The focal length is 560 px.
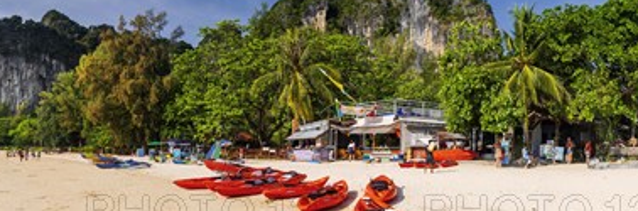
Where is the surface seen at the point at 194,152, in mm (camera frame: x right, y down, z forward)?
(-9150, 3481, 40561)

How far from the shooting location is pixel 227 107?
3933cm

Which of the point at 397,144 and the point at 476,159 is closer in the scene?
the point at 476,159

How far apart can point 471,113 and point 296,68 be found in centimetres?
1491

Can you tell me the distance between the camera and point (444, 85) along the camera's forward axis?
91.2ft

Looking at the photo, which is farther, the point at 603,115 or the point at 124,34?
the point at 124,34

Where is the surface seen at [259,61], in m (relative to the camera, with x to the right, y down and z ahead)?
(-4.45, -3.22, 40.87)

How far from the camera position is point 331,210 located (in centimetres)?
1464

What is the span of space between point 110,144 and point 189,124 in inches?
550

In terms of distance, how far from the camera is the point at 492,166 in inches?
902

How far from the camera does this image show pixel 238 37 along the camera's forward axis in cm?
4671

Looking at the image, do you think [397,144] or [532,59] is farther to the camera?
[397,144]

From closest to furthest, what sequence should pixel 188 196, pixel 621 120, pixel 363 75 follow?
pixel 188 196 < pixel 621 120 < pixel 363 75

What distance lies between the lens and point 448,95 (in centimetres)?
2722

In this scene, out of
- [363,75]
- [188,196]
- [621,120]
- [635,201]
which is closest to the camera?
[635,201]

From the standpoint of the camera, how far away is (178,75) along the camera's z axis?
45848 millimetres

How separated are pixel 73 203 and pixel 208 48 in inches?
1225

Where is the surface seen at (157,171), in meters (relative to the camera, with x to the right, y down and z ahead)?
(-8.36, 3.42, 28.39)

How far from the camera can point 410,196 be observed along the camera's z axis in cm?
1588

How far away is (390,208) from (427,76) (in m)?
50.8

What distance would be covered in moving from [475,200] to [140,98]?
34.5 m

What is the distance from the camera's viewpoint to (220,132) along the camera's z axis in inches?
1591

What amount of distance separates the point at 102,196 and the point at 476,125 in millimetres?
17196
